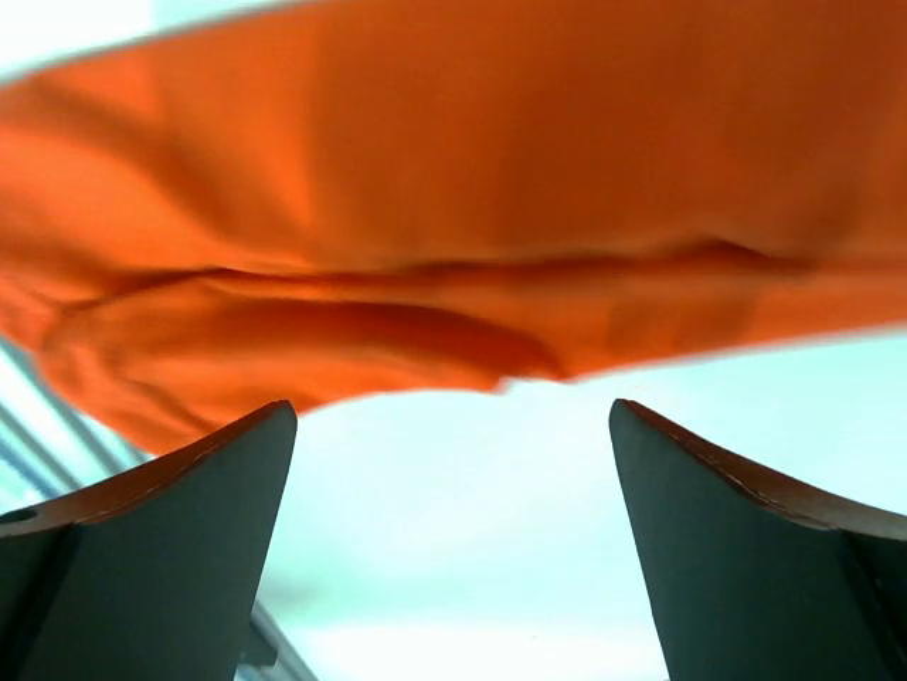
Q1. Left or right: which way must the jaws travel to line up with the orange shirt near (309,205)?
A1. Left, judging by the image.

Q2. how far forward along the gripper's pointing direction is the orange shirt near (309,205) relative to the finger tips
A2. Estimated 22mm.

